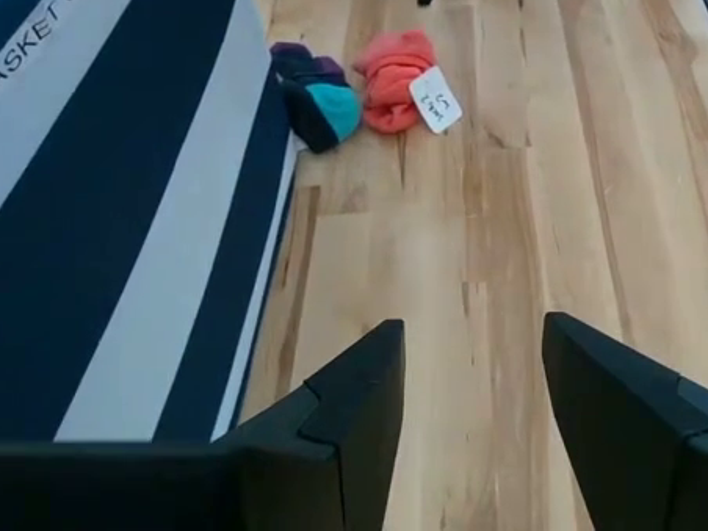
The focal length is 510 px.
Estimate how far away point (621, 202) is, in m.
0.391
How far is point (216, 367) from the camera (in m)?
0.302
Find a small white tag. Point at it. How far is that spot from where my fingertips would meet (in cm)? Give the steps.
Where the fingertips would meet: pixel (477, 343), depth ≈ 11.0 cm
Small white tag: pixel (434, 99), depth ≈ 44.1 cm
Forward = object depth − fingertip depth = 44.1 − 11.0 = 33.1 cm
Right of the fingertips ≈ -0.6 cm
Down from the fingertips ≈ -15.4 cm
Straight-line distance = √(forward² + right² + down²) = √(33.1² + (-0.6)² + (-15.4)²) = 36.5 cm
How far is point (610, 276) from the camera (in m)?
0.360
